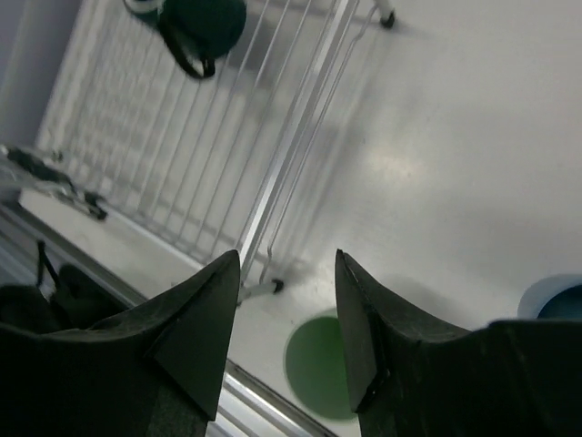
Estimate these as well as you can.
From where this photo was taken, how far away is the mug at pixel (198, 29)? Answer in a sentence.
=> From where the picture was taken, the mug at pixel (198, 29) is about 33.5 centimeters away.
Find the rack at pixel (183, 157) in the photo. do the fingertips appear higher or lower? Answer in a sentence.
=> The fingertips are lower in the photo.
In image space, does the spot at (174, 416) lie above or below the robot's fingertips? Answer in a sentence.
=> In the 2D image, the spot at (174, 416) is below the robot's fingertips.
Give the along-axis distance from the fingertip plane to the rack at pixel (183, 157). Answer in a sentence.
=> In the gripper's forward direction, the gap from the tips to the rack at pixel (183, 157) measures 26.3 centimeters.
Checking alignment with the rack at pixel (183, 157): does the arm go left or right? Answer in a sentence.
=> The side of the gripper that the rack at pixel (183, 157) is on is the left.
